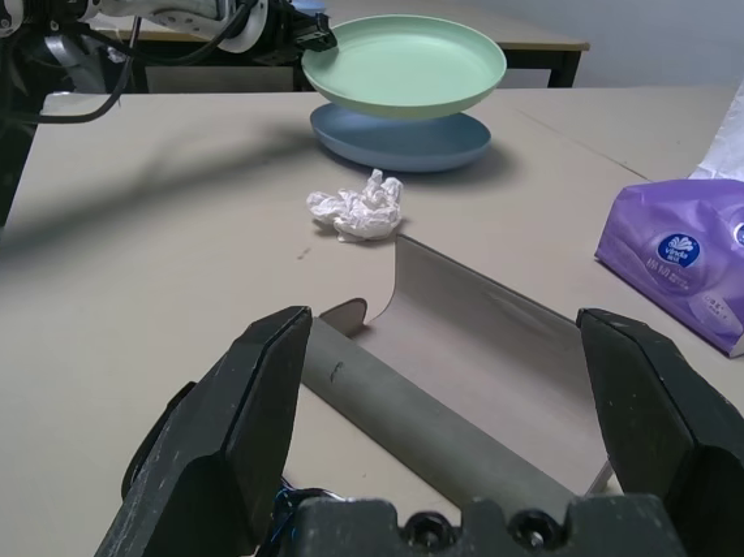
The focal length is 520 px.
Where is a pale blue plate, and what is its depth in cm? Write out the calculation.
Location: (400, 139)
Endpoints: (314, 132), (488, 148)
Size in pixels = sqrt((488 - 314)^2 + (148 - 132)^2) = 175 px
Actual size: about 17.1 cm
Distance = focal length * actual size / size in pixels = 520 * 17.1 / 175 = 50.8 cm
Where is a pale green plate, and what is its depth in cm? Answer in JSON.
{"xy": [408, 64], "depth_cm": 52.9}
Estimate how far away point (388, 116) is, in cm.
46.4
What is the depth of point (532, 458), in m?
0.233
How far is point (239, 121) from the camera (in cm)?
57.1
